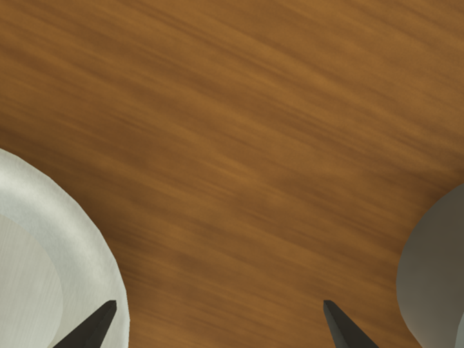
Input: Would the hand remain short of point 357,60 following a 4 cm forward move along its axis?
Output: Yep
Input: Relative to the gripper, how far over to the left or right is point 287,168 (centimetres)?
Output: From here, 2.8 cm right.
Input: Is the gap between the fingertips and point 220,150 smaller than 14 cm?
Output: Yep
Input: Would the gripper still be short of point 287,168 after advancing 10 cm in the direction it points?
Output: Nope
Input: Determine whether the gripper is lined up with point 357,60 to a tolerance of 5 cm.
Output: Nope
